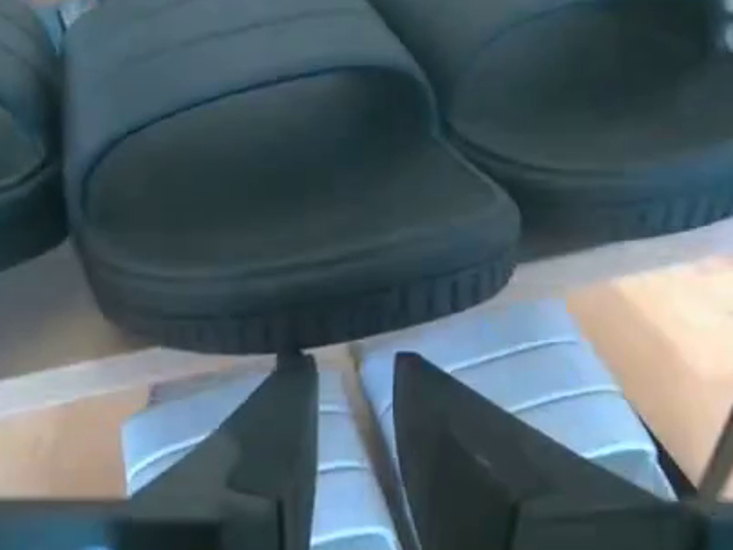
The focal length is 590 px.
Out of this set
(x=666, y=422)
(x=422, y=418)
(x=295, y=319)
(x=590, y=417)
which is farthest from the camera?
(x=666, y=422)

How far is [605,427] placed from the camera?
22.3cm

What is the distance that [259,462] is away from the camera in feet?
0.207

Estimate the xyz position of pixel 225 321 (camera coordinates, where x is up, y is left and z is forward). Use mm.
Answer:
(-9, 28, 116)

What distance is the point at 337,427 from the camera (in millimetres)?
227

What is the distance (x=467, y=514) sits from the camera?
0.075m

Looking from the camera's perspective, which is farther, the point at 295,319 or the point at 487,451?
the point at 295,319

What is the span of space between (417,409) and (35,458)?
11.10 inches

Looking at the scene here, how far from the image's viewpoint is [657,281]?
35.9 cm

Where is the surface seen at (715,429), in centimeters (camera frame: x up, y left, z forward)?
(-6.8, -15.3, 27.5)

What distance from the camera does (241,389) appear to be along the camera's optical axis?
0.237m

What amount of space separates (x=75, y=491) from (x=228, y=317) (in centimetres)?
22.0

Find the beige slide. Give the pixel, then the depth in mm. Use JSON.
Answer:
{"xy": [522, 373], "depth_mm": 235}

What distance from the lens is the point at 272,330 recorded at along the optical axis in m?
0.117

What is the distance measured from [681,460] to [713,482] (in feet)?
0.049

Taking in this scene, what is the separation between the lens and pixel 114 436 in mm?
300

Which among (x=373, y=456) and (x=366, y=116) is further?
(x=373, y=456)

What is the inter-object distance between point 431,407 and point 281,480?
0.105ft
